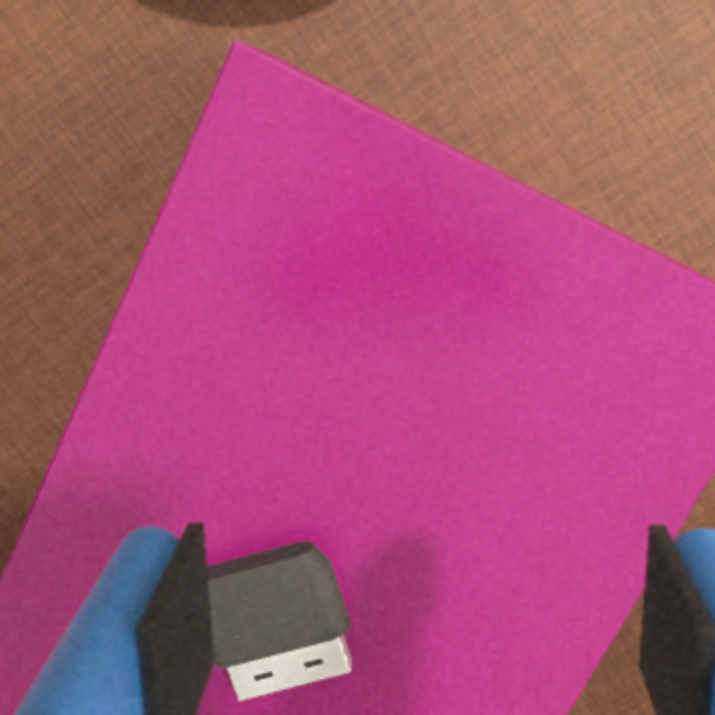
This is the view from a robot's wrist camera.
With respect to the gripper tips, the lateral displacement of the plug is 3.6 centimetres to the left.
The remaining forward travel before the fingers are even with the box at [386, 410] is 10.7 centimetres.
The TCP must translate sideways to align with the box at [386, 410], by 1.0 centimetres to the left.
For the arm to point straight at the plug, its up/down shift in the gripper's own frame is 6.1 centimetres down.
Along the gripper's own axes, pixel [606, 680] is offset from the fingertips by 6.2 centimetres to the right, 13.1 centimetres down and 17.0 centimetres forward.
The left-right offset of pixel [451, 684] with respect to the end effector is 0.7 centimetres to the right.
